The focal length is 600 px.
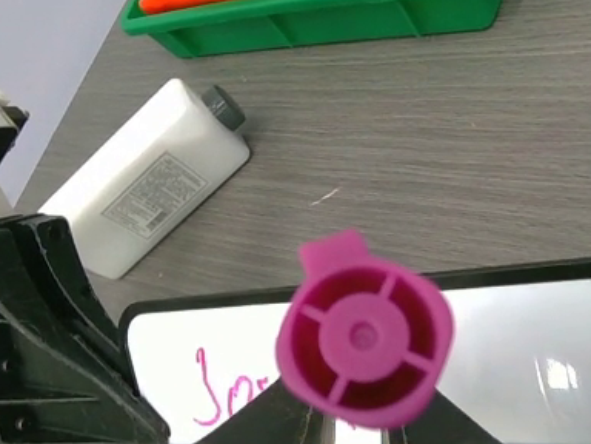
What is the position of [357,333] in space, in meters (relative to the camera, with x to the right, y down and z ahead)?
(0.007, 0.012, 0.065)

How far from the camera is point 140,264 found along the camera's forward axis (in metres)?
0.519

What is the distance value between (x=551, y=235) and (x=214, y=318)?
18.8 centimetres

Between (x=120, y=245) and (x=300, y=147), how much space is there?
16.5 centimetres

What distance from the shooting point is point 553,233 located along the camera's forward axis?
314 mm

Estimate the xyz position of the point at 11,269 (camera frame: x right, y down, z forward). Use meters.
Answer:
(-0.126, 0.022, 0.285)

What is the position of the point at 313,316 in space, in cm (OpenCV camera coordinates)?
(0.2, 1.0, 6.6)

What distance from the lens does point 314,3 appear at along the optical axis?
440mm

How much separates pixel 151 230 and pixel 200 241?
4.5 centimetres

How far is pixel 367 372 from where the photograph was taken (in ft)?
0.207

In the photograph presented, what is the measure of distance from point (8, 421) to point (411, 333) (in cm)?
27.3

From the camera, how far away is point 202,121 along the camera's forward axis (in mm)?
460

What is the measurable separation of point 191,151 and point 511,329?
1.123 feet

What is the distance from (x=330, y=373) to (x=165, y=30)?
1.779 ft

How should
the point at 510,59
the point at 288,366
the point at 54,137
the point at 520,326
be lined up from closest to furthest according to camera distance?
1. the point at 288,366
2. the point at 520,326
3. the point at 510,59
4. the point at 54,137

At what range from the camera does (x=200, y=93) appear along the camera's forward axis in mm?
584

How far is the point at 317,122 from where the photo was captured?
18.48 inches

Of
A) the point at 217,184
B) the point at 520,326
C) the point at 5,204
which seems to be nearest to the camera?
the point at 520,326

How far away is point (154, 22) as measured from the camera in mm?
560

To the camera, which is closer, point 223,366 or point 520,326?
point 520,326

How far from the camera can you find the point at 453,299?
177mm

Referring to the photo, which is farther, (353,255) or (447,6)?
(447,6)
